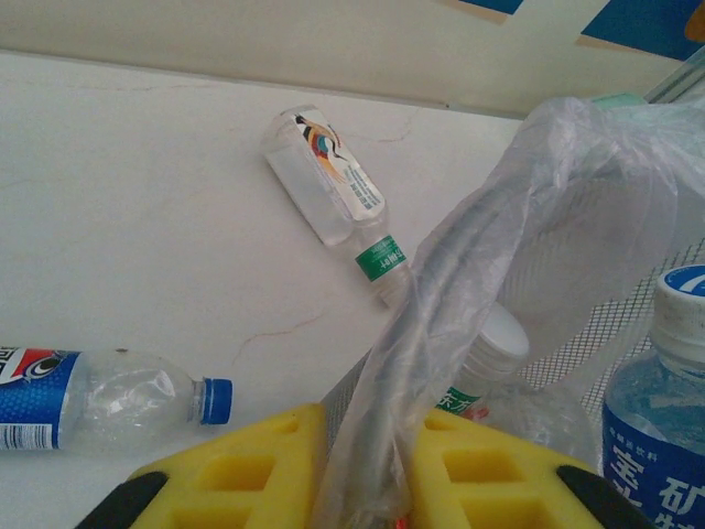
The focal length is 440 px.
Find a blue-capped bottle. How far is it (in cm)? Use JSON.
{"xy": [108, 401], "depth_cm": 25.9}
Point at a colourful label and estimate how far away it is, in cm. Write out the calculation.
Position in the image: (35, 375)
Edge pixels: (39, 349), (39, 449)
Apparent size = 449 − 349 = 100 px
True size ≈ 5.6 cm
Depth = focal length × true size / apparent size = 440 × 5.6 / 100 = 24.6 cm
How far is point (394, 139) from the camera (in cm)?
53.4
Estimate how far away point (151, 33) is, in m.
0.43
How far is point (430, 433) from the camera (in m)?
0.07
